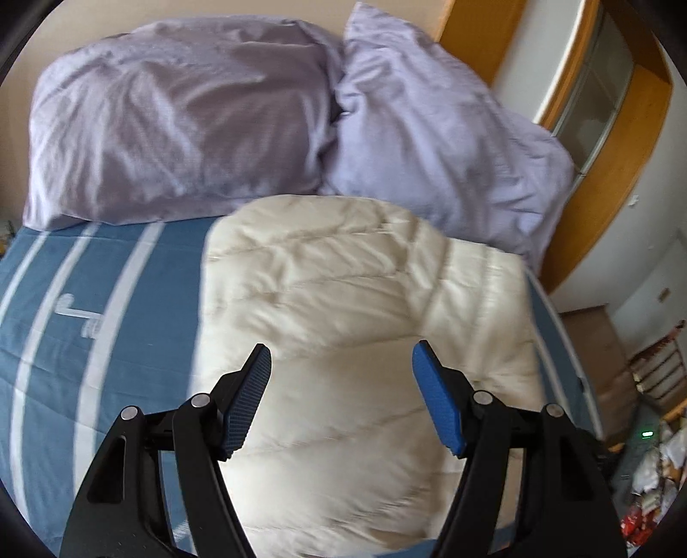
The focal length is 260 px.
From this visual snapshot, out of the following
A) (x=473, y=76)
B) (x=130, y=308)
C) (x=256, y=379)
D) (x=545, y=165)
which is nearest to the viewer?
(x=256, y=379)

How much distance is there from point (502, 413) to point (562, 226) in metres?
1.707

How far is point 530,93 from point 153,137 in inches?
29.97

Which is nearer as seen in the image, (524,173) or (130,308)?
(130,308)

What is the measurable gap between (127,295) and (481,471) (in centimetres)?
34.6

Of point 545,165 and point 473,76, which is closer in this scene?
point 473,76

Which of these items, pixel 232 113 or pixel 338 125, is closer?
pixel 232 113

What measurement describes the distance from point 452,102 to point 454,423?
16.34 inches

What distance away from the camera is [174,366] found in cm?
20.9

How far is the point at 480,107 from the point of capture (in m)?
0.322

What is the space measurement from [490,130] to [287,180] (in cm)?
34.5

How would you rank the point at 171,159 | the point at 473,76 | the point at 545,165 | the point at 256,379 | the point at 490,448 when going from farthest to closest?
1. the point at 545,165
2. the point at 473,76
3. the point at 171,159
4. the point at 256,379
5. the point at 490,448

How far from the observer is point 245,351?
0.156 m

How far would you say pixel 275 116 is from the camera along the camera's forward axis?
309 millimetres

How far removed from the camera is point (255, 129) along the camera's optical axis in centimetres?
30.1

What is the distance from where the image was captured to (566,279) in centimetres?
114.2

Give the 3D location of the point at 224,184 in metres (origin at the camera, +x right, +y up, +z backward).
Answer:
(-0.161, 0.128, -0.319)

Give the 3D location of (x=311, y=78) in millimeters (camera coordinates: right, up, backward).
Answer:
(-48, 303, -314)

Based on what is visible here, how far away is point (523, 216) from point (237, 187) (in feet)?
1.847

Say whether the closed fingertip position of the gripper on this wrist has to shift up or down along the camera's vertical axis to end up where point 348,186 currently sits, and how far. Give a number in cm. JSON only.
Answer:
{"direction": "up", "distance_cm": 17.6}

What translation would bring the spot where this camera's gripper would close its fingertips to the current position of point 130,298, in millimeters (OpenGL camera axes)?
(-247, 11, -104)

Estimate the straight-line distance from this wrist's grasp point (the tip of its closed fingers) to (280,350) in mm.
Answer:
50

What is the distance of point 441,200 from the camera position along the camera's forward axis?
0.388 meters

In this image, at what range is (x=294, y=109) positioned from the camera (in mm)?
319

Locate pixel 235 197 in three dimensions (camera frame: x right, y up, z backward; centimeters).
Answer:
(-15.6, 11.7, -35.0)

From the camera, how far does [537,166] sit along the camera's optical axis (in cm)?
40.7

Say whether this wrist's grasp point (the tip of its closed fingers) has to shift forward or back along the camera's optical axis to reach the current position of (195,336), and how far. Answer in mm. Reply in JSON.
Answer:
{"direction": "forward", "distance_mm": 108}
